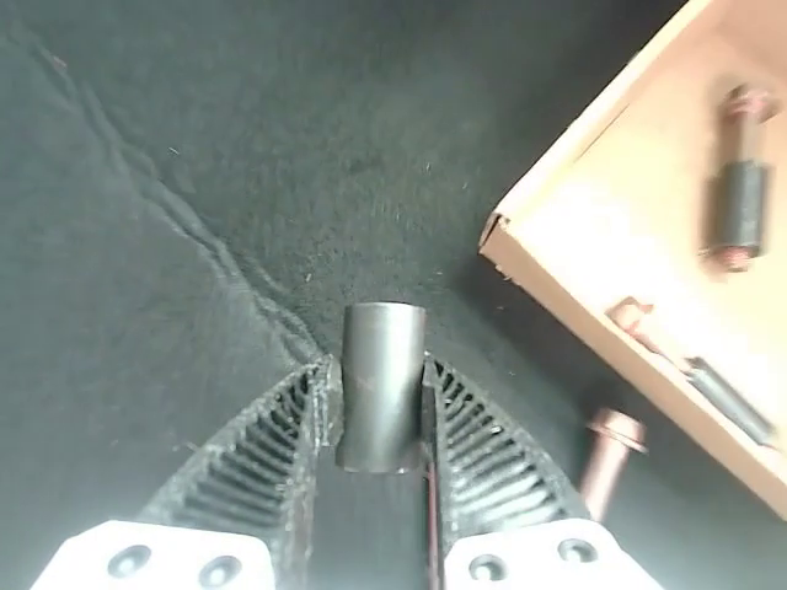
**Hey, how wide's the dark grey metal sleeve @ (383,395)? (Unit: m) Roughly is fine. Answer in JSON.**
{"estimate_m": 0.02}

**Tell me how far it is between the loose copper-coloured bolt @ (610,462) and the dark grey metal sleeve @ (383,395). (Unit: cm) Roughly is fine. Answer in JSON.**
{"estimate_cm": 13}

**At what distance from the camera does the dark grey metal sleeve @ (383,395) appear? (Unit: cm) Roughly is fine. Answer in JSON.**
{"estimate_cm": 13}

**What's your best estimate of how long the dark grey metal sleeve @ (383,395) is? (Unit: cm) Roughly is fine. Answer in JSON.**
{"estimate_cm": 4}

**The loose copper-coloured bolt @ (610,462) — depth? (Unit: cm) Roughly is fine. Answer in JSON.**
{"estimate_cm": 21}

